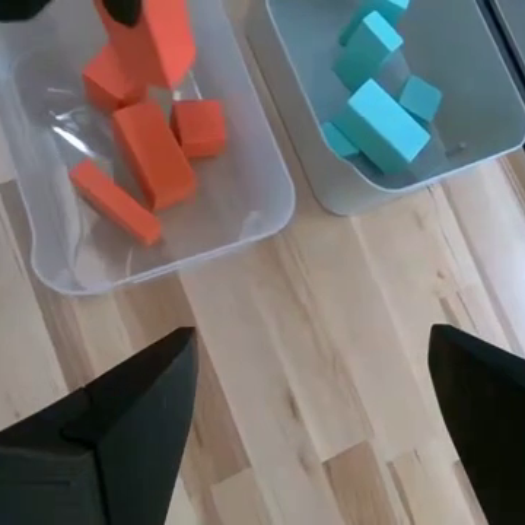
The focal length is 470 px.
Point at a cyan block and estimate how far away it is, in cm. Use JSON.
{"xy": [374, 123], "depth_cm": 32.6}
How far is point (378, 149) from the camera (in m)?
0.34
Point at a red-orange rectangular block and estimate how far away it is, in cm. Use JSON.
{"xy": [111, 201], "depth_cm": 28.6}
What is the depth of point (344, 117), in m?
0.34
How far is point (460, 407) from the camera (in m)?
0.09
